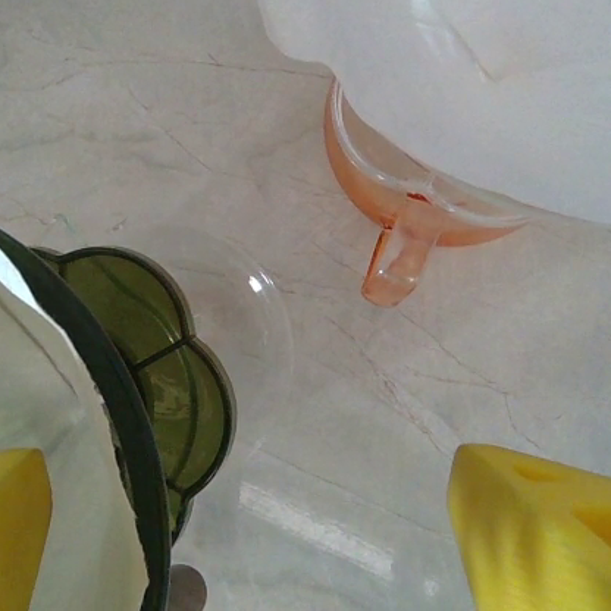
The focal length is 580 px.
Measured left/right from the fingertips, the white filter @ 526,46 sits 7.6 cm right.
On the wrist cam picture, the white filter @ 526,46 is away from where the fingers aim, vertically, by 5.6 cm up.
